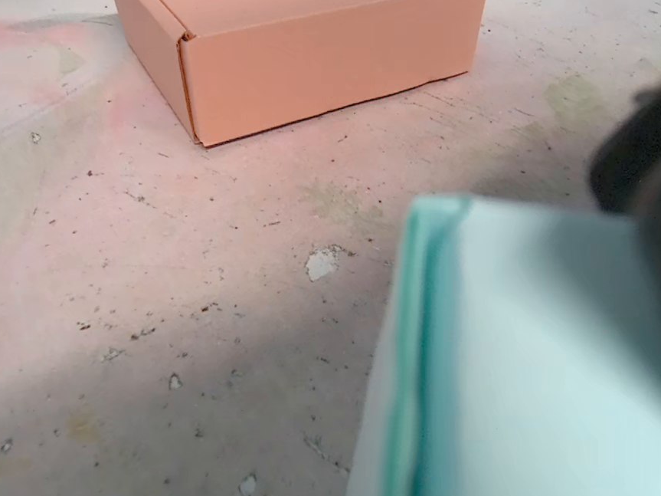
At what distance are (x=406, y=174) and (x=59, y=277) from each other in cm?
13.4

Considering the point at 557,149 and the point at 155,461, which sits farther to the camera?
the point at 557,149

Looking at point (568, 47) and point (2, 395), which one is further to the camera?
point (568, 47)

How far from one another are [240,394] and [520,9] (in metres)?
0.301

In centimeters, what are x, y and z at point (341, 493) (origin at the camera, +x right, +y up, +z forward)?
(0.3, -5.8, 12.6)

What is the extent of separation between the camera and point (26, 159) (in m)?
0.211

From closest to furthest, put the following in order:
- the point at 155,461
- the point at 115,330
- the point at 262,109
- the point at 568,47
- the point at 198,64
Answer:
the point at 155,461 < the point at 115,330 < the point at 198,64 < the point at 262,109 < the point at 568,47

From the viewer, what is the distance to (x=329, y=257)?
0.181 meters

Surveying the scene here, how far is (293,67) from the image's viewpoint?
8.66 inches

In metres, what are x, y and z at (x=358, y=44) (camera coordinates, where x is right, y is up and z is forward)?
(0.012, 0.082, 0.230)

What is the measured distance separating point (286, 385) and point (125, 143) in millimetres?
131

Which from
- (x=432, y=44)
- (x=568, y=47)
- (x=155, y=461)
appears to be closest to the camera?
(x=155, y=461)

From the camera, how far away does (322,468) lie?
13.0 cm

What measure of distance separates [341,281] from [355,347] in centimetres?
2.5

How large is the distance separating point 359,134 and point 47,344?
0.147 meters

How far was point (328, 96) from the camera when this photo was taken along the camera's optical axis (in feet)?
0.776

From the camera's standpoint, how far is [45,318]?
0.158m

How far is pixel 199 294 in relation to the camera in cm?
16.7

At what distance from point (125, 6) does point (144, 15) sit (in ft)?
0.125

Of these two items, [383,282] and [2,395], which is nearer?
[2,395]

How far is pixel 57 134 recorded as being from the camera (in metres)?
0.223

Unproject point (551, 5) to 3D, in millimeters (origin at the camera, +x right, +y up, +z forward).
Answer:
(142, 144, 342)

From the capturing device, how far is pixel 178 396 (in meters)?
0.142
